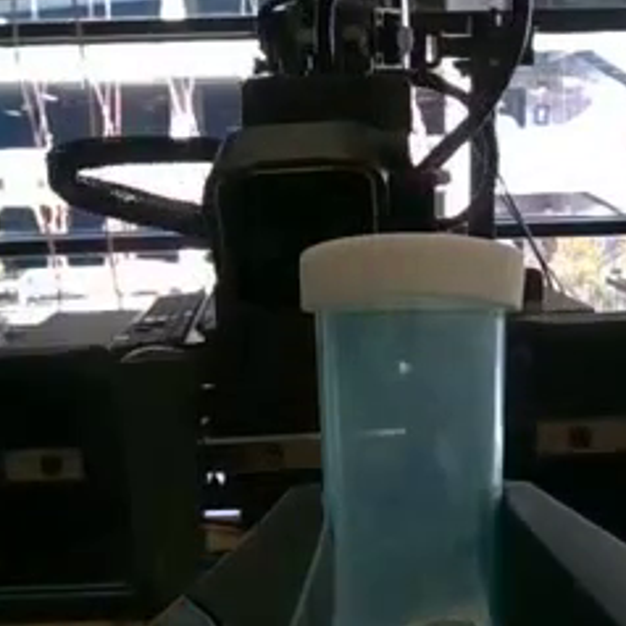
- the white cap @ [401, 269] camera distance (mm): 92
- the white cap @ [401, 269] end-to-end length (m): 0.025
